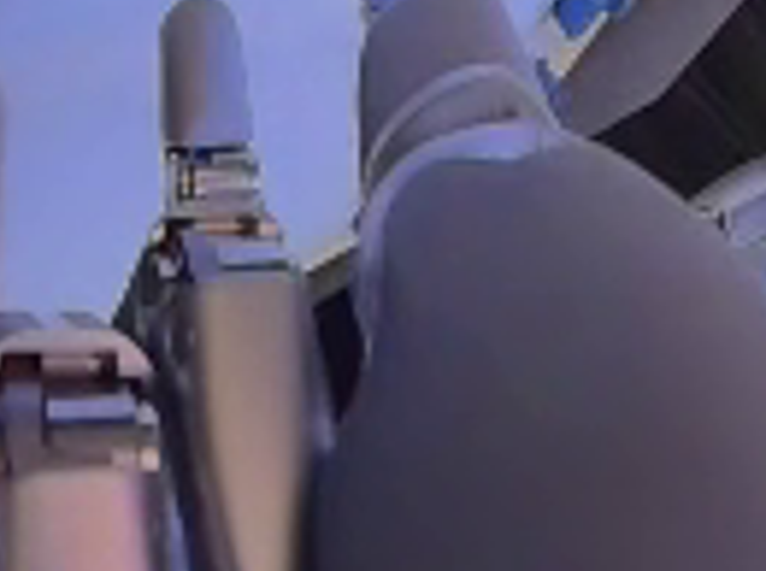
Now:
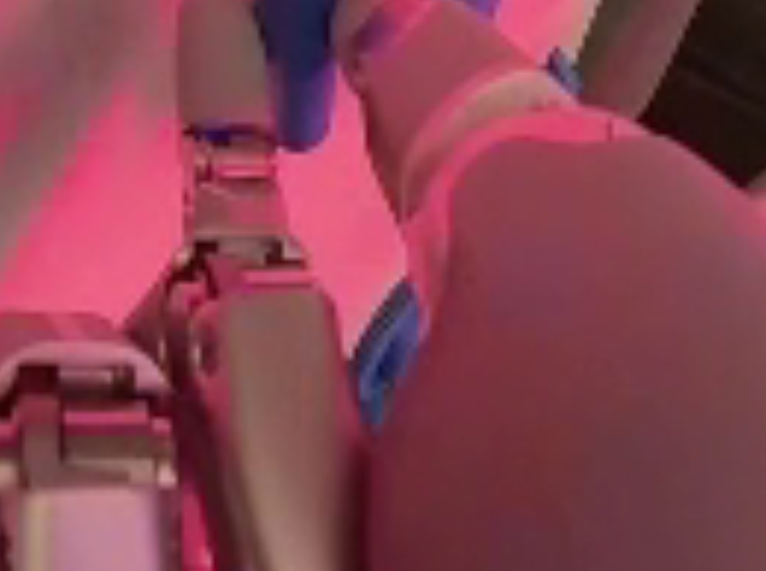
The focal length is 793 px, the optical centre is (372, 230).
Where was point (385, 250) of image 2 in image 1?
hidden
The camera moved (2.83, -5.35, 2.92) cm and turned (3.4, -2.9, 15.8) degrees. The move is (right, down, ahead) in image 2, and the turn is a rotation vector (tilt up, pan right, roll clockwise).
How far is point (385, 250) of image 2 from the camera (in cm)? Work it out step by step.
In image 1: hidden, so can't triangulate
Depth by eye ≈ 32.5 cm
